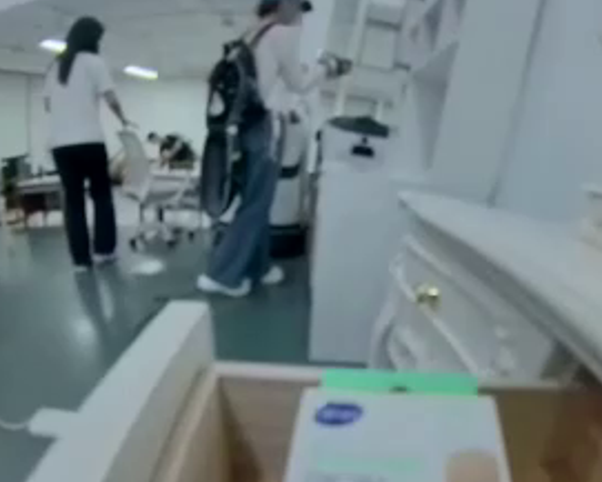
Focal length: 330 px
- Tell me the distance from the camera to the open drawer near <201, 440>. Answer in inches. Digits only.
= 5.1
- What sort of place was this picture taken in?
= It looks like a bright indoor workspace with white furniture, a shiny dark greenish floor and ceiling lights.
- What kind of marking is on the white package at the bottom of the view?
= It has a dark blue oval logo with pale lettering that is too blurry to read.
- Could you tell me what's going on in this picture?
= Two people are standing with their backs mostly to the camera in a bright room, one in a white top and dark trousers and the other in jeans with a black backpack. A white office chair and desks are behind them, and white cabinets line the right side. In the foreground, a mostly white package with a green edge sits in an open wooden compartment.
